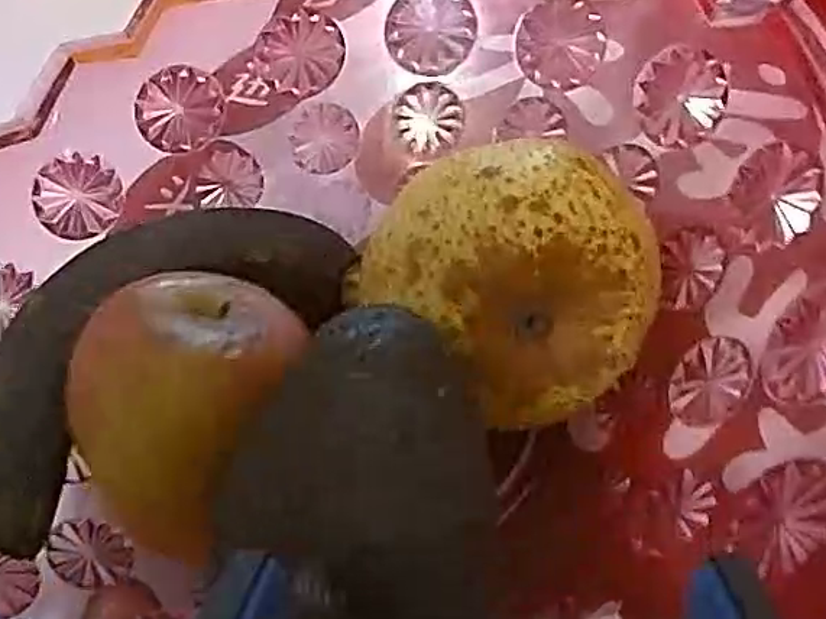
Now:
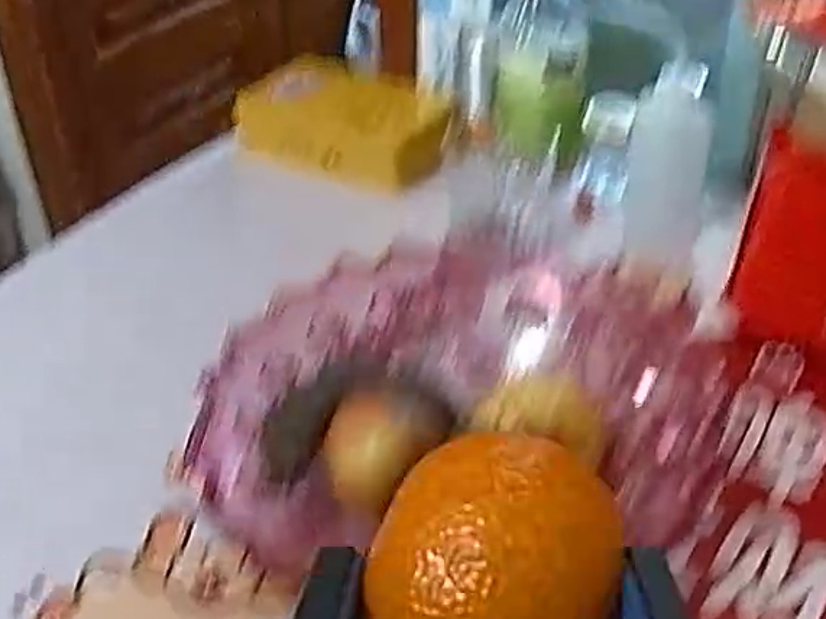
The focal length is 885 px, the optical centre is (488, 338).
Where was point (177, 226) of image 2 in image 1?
out of view
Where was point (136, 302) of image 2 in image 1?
out of view
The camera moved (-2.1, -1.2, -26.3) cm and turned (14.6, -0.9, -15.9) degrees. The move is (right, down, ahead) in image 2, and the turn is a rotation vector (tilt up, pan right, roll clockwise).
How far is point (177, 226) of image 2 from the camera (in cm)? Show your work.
In image 1: out of view, so can't triangulate
Estimated depth ≈ 68.9 cm
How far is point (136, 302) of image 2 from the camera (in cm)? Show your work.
In image 1: out of view, so can't triangulate
Estimated depth ≈ 61.6 cm
